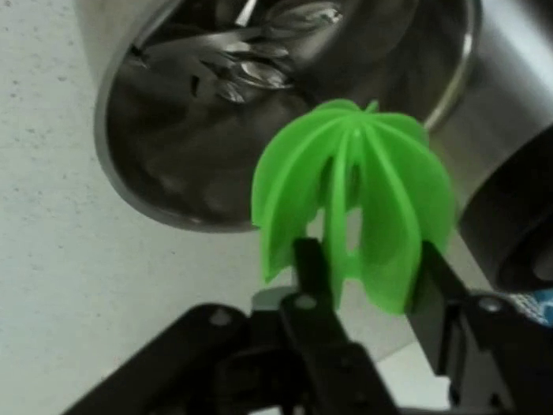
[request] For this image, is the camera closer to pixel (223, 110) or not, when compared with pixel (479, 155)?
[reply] nope
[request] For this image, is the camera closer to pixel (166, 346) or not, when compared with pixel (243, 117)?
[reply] yep
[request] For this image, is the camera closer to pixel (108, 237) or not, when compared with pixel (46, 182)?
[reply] nope
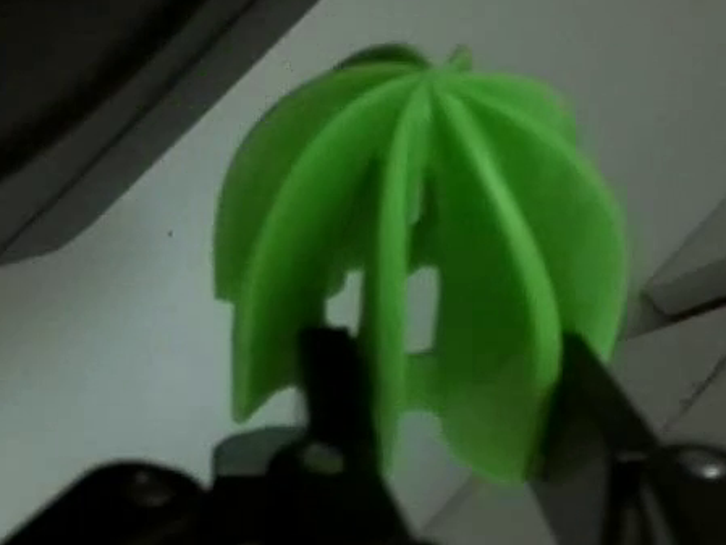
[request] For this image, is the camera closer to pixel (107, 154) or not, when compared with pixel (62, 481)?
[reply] yep
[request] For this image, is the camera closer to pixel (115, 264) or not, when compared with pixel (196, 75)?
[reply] nope
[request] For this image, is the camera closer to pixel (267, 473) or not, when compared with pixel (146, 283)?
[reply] yep
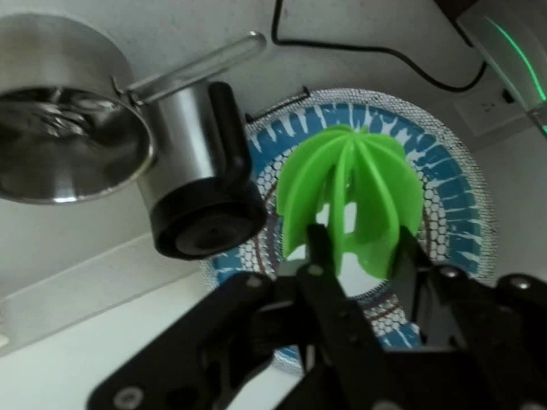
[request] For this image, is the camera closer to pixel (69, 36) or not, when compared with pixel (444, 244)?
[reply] yep
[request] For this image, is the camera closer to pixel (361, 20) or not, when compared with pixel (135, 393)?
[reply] nope
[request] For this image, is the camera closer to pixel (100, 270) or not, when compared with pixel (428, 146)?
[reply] nope
